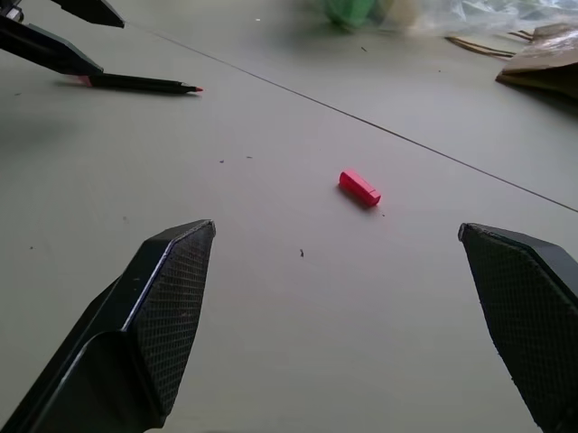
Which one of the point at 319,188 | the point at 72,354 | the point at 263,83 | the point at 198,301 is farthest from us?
the point at 263,83

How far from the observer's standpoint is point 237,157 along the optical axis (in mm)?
262

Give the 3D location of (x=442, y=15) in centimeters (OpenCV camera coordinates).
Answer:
(18.4, -23.4, 41.1)

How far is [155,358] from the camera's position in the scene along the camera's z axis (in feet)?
0.212

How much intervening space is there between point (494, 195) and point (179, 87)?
0.874 feet

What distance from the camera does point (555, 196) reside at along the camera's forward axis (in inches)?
9.79

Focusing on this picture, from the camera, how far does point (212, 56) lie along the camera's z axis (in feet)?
1.198

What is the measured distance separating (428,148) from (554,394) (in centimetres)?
24.2

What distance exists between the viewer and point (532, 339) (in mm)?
70

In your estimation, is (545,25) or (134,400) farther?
(545,25)

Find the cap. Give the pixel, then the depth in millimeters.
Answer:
(358, 188), 234 millimeters

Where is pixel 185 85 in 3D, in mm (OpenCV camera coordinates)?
(-87, -116, 314)

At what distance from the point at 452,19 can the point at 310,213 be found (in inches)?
13.63

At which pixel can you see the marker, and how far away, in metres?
[145, 83], 0.309 metres

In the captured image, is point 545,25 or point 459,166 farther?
point 545,25

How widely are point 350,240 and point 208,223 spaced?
5.11 inches

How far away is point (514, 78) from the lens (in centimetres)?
36.0

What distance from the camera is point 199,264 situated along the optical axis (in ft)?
0.297

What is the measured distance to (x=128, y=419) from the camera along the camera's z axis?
6.3cm
